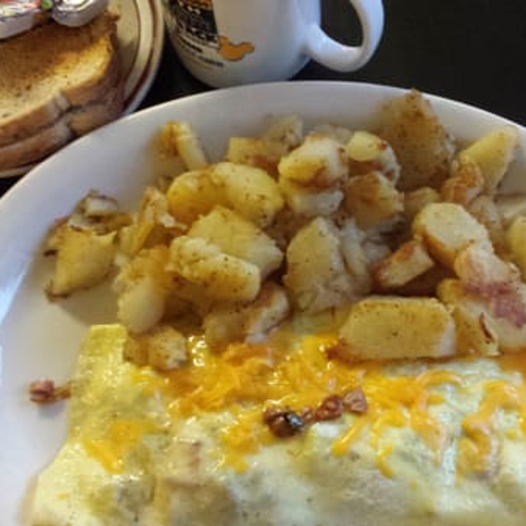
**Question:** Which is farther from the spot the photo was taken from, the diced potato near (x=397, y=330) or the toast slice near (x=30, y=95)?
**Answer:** The toast slice.

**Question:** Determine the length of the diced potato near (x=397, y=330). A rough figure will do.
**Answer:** 5 cm.

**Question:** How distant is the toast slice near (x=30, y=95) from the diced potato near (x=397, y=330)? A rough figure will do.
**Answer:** 21 cm.

